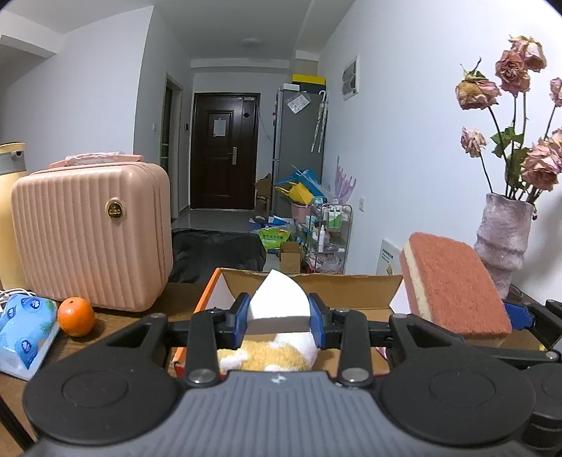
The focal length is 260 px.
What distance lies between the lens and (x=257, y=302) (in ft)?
0.458

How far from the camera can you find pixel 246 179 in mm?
4581

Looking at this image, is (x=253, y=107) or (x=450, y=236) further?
(x=253, y=107)

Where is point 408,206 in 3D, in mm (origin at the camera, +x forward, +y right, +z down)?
(1191, 640, -142)

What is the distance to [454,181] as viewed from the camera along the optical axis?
840mm

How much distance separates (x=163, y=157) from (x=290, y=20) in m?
2.475

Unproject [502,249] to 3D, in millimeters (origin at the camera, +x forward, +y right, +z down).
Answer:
(390, 452, 31)

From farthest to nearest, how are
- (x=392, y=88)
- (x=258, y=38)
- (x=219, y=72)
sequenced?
(x=219, y=72), (x=258, y=38), (x=392, y=88)

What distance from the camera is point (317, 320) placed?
0.110 metres

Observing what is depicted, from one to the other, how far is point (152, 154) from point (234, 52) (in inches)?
85.57

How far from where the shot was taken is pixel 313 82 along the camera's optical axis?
2.671 metres

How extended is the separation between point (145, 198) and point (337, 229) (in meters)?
1.660

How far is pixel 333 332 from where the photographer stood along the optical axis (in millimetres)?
99

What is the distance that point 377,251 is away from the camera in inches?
60.21

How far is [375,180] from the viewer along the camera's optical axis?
1578 millimetres

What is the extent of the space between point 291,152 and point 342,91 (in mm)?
947

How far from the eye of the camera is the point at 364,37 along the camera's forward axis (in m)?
1.521

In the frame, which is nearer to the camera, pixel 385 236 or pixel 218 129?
pixel 385 236

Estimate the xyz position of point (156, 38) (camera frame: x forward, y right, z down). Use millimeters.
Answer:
(2063, -1369, -2181)

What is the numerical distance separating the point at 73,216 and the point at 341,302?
0.454m

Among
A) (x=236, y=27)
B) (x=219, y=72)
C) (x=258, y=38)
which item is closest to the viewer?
(x=236, y=27)

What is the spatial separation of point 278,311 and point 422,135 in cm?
123.0

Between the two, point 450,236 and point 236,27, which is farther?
point 236,27
